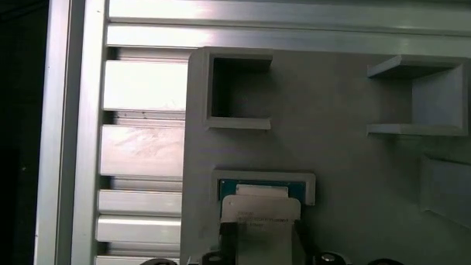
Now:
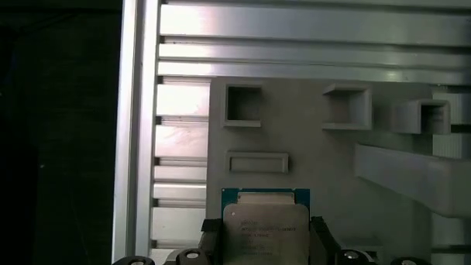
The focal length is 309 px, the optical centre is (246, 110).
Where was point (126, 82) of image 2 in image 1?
[57, 56]
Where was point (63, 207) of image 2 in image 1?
hidden
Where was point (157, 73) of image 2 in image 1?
[106, 42]
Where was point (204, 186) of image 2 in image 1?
[178, 222]
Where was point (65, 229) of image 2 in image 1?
hidden
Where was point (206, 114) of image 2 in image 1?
[182, 107]
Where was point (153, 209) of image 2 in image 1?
[97, 259]
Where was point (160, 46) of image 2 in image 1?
[112, 0]
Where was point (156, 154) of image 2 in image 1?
[102, 171]
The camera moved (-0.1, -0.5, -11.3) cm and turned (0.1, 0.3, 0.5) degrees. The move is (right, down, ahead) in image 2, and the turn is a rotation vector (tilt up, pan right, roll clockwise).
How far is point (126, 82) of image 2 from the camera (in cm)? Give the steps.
Same point in image 1: (57, 56)
Lens distortion: small
Corrected for the turn = (57, 56) rotated by (-0.1, -0.3, -0.5) degrees = (54, 58)
Disparity in x = 54 - 126 = -72 px
Pixels from centre = 54 - 246 = -192 px
Depth = (focal length * move right - pixels from centre * move ahead) / disparity = (309 * (-0.1) - (-192) * (-11.3)) / (-72) = (-30.9 - 2169.6) / (-72) = -2200.5 / (-72) = 30.6 cm
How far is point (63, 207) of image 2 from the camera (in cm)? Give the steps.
Same point in image 1: hidden, so can't triangulate
Depth ≈ 111.4 cm
